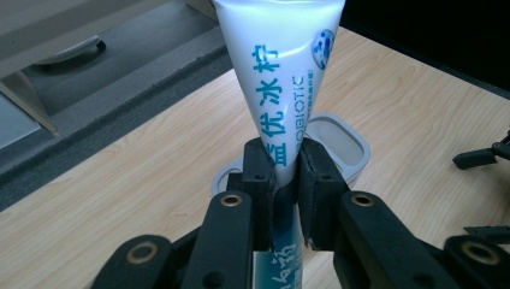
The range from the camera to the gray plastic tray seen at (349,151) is 10.8 in.
